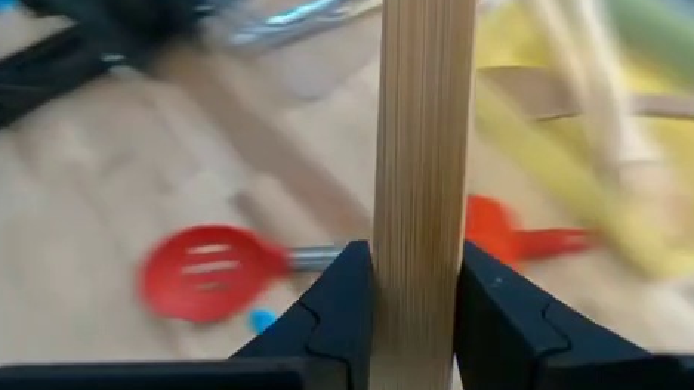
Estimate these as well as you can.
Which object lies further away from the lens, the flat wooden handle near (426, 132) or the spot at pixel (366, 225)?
spot at pixel (366, 225)

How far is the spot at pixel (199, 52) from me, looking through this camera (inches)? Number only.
20.6

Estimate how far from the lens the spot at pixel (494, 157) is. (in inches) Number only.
16.5

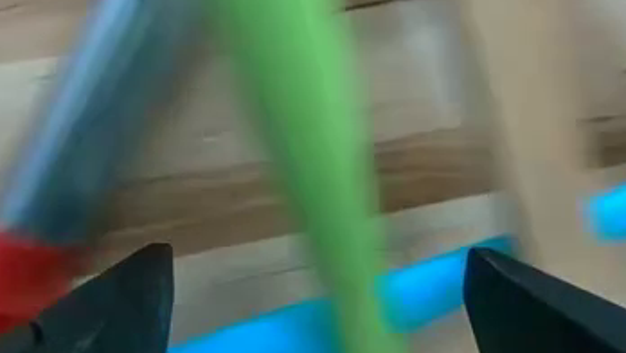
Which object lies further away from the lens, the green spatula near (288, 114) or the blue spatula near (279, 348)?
blue spatula

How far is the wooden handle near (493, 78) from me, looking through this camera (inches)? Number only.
5.1

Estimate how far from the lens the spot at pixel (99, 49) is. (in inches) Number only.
3.7

